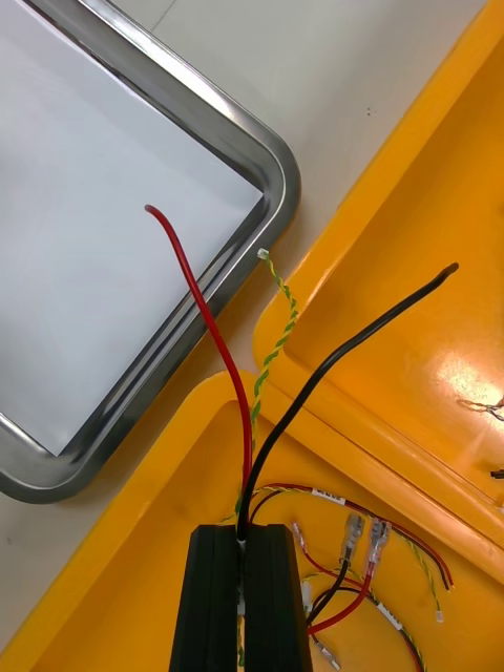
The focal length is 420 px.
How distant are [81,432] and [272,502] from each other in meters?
0.131

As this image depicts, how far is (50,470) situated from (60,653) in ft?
0.426

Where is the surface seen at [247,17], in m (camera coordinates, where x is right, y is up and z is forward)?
(0.003, 0.203, 0.261)

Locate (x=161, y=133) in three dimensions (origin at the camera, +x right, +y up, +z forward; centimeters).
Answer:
(-5.1, 12.6, 25.7)

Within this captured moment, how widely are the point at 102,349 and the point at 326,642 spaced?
0.246 metres

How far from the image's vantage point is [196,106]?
0.240m

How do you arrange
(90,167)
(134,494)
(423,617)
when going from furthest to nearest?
(423,617), (90,167), (134,494)

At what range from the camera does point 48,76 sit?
25.3cm

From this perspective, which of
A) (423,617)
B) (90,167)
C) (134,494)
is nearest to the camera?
(134,494)

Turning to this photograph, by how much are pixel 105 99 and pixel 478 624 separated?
0.426m

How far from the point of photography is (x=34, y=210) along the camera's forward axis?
0.256 m

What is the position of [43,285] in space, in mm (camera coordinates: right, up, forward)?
(-125, 32, 258)

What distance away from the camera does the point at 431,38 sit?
26.8cm

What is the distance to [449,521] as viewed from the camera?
21.2 cm

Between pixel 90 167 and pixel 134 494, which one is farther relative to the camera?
pixel 90 167

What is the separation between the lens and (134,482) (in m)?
0.202

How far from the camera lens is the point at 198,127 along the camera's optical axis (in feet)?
0.837

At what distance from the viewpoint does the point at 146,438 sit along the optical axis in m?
0.268

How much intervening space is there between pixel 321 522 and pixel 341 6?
336mm

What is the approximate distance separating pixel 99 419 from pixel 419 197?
0.249 m

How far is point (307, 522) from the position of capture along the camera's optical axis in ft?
0.894

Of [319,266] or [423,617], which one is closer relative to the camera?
[319,266]

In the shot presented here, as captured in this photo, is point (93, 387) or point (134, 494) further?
point (93, 387)
